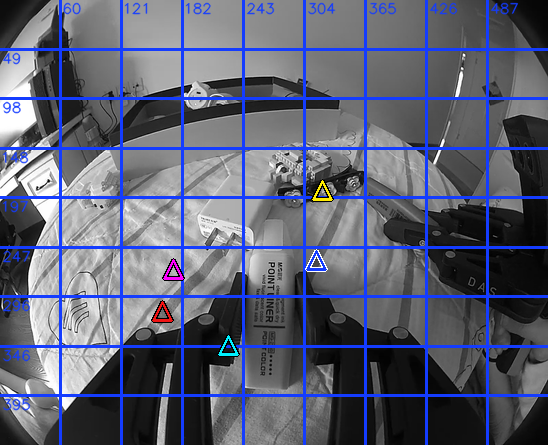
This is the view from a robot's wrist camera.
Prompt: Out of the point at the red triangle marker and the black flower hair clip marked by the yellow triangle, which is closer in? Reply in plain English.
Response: Between the point at the red triangle marker and the black flower hair clip marked by the yellow triangle, the one closer to the camera is the point at the red triangle marker.

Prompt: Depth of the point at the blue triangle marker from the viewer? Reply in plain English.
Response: Looking through the camera, the point at the blue triangle marker is about 0.129 metres away.

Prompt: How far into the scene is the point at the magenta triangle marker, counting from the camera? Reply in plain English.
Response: The range from the camera to the point at the magenta triangle marker is 0.121 metres.

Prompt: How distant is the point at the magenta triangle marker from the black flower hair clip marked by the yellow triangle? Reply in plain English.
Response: The segment joining the black flower hair clip marked by the yellow triangle and the point at the magenta triangle marker has a length of 0.126 metres.

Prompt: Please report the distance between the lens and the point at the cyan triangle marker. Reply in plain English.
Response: The point at the cyan triangle marker appears at a camera distance of 0.069 metres.

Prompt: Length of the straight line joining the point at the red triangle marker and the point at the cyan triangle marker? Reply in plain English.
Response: A string stretched from the point at the red triangle marker to the point at the cyan triangle marker would measure 0.055 metres.

